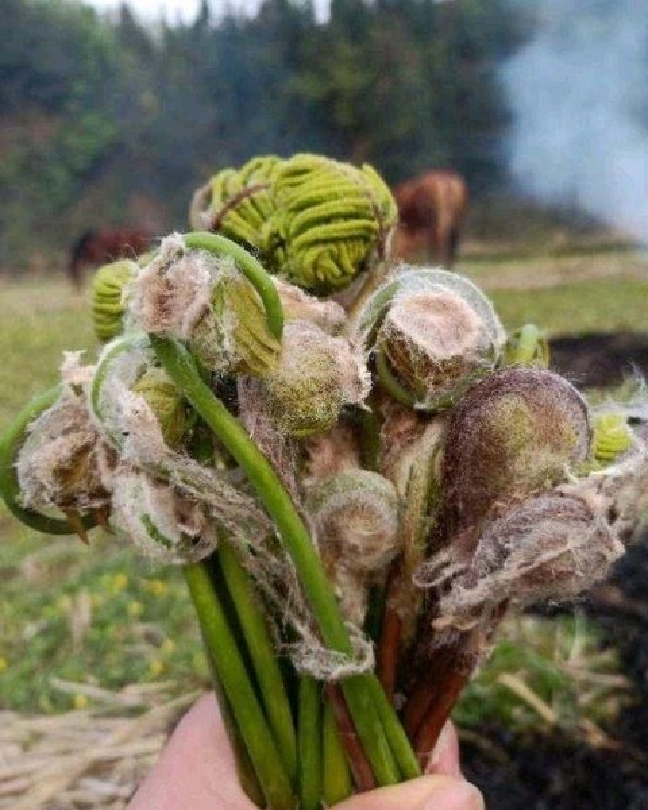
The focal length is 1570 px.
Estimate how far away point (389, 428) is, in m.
0.430
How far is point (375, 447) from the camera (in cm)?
43.2
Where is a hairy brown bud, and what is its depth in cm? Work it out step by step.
Location: (531, 559)
Edges: (439, 608), (605, 520)
Span in the image = sqrt((605 - 439)^2 + (608 - 520)^2) = 188 px
Physical span: about 4.9 cm
Depth = focal length * physical span / span in the image = 1570 * 4.9 / 188 = 40.9 cm
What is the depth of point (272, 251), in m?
0.436
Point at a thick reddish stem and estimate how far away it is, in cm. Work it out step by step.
Location: (351, 741)
Edges: (330, 683), (367, 789)
Span in the image = sqrt((367 - 330)^2 + (789 - 683)^2) = 112 px
Physical span: about 3.1 cm
Depth = focal length * physical span / span in the image = 1570 * 3.1 / 112 = 43.5 cm
